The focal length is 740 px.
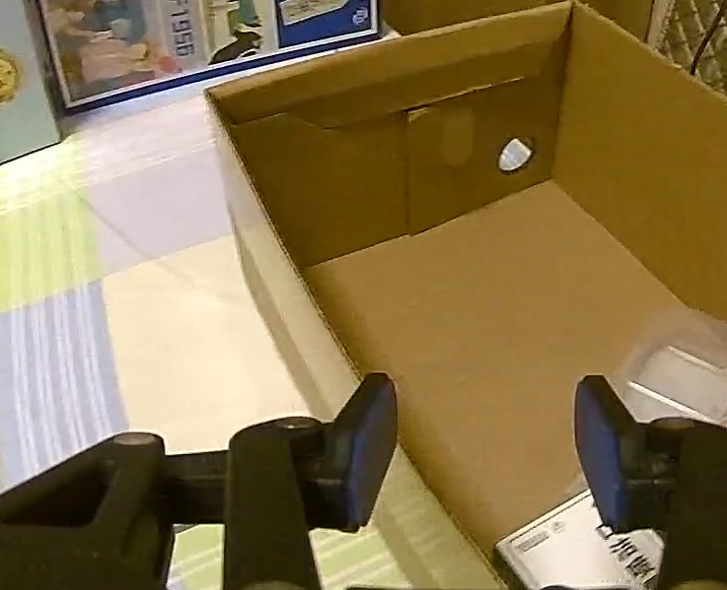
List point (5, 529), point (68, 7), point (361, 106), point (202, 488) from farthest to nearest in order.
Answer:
point (68, 7), point (361, 106), point (202, 488), point (5, 529)

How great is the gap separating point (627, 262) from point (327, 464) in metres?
0.348

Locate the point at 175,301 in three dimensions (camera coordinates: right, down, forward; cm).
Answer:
(-10.7, 0.5, 40.9)

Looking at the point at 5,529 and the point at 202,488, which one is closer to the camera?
the point at 5,529

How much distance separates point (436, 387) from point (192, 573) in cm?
14.8

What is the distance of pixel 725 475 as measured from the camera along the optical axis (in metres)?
0.082

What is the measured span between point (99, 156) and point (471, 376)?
0.318 metres

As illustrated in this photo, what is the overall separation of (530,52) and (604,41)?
0.135 ft

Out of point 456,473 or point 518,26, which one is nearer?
point 456,473

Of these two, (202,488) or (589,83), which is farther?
(589,83)

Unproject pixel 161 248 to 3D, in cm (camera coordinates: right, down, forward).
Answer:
(-12.5, -2.6, 44.0)

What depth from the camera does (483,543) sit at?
0.999 ft

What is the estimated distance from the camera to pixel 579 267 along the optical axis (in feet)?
1.344

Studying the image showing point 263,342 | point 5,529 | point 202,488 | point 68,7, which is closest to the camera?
point 5,529

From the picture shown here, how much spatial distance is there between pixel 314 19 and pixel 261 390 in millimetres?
339

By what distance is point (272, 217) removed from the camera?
15.02 inches

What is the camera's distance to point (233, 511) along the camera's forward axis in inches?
3.26

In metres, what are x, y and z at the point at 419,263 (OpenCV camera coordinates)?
(0.032, -0.018, 0.418)

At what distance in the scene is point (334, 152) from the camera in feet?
1.213

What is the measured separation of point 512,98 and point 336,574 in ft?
0.879

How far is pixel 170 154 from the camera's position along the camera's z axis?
0.506 meters

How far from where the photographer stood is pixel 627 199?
398 mm

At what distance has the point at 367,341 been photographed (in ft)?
1.247
